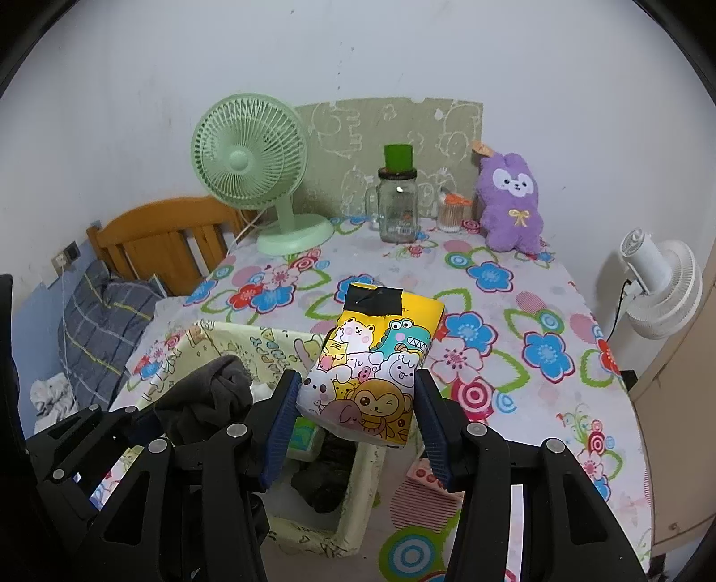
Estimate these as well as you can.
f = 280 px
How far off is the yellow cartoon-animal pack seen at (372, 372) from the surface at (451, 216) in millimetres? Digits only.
500
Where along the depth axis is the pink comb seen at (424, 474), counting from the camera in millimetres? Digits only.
203
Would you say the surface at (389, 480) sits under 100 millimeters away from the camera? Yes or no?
no
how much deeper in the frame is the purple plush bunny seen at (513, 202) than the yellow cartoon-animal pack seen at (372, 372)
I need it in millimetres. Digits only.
320
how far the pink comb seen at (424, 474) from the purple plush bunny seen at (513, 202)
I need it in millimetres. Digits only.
476
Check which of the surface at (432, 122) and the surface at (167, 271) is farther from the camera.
surface at (167, 271)
